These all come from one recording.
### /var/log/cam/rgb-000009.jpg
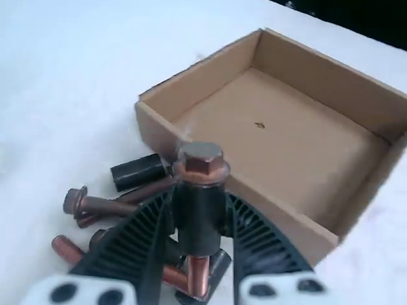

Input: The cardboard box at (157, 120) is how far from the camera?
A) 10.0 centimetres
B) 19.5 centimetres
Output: B)
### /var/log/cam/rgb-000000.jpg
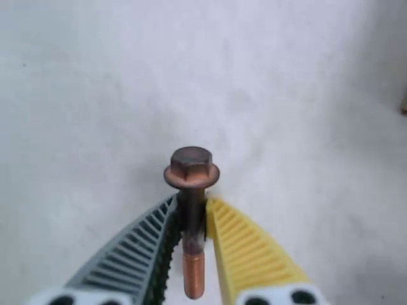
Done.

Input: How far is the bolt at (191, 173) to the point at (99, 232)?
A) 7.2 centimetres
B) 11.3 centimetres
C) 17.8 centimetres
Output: A)
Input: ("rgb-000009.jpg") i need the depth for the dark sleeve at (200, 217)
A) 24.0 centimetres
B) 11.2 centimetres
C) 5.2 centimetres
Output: B)
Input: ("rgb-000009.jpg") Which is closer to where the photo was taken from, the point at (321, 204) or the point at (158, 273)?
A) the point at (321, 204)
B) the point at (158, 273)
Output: B)
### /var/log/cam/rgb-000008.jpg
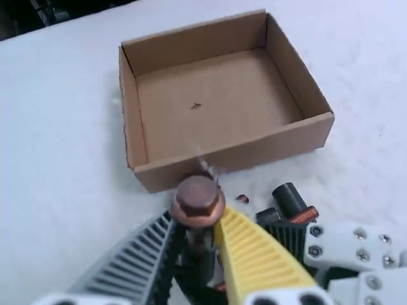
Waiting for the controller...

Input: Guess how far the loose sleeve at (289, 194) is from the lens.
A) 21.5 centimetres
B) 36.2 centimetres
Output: A)
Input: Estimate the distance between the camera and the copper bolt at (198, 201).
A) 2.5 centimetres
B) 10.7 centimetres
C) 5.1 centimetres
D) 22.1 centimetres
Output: B)
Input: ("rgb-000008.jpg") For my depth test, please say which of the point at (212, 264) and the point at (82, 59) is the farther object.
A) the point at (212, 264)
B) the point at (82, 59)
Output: B)
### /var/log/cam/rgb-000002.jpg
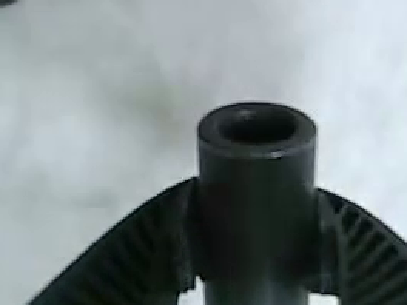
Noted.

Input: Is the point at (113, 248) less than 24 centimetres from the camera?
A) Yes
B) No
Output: A)
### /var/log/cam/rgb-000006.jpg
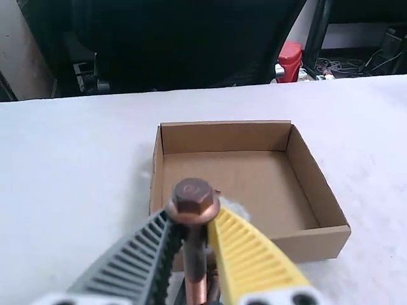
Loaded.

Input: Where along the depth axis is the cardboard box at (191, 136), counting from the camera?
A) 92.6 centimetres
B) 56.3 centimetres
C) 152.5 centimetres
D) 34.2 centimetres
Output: D)
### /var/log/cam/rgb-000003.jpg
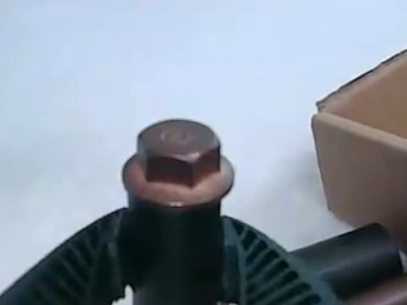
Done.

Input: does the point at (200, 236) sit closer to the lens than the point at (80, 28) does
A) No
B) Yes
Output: B)
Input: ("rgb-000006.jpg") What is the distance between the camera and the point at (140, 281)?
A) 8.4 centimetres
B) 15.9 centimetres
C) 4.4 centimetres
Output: A)
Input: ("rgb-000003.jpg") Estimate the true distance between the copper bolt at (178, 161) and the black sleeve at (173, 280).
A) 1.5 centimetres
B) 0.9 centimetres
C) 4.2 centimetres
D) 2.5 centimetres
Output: D)
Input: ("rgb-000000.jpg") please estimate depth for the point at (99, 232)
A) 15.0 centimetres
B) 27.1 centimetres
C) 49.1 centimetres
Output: A)
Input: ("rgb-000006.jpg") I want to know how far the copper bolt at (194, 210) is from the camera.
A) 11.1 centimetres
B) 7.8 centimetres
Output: A)
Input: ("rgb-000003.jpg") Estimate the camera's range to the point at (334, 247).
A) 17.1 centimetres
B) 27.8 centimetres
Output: A)
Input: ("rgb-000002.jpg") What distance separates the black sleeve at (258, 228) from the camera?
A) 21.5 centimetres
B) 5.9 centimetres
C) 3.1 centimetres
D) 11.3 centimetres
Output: D)
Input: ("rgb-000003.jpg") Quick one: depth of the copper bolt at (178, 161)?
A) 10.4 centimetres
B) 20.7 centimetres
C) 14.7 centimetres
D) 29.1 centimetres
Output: A)
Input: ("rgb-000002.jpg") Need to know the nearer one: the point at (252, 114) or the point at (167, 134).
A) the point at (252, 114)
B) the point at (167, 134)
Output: A)
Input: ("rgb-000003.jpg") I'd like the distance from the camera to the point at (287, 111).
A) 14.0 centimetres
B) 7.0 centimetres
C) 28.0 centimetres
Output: C)
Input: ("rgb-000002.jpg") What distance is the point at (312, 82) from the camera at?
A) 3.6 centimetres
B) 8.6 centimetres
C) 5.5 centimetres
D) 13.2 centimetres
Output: D)
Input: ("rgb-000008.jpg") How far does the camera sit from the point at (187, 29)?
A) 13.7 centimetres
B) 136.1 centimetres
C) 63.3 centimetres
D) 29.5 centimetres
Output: D)
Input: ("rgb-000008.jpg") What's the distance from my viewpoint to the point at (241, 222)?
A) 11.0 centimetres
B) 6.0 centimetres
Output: A)
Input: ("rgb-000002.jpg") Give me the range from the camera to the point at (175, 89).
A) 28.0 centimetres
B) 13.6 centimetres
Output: B)
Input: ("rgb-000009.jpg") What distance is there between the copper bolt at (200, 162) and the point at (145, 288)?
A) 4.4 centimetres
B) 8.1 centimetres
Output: A)
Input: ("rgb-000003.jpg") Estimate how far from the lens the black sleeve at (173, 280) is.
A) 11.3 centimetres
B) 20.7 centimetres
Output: A)
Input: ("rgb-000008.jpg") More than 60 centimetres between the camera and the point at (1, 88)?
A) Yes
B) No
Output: B)
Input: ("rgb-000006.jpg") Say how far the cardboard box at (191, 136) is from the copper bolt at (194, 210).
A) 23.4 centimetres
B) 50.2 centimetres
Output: A)
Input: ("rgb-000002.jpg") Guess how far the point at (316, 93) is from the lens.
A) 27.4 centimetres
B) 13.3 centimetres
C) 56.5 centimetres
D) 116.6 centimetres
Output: B)
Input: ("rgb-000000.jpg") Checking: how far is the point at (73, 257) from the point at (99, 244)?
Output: 1.6 centimetres
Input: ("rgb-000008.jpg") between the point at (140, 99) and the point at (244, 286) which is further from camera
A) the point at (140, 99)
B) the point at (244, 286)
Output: A)
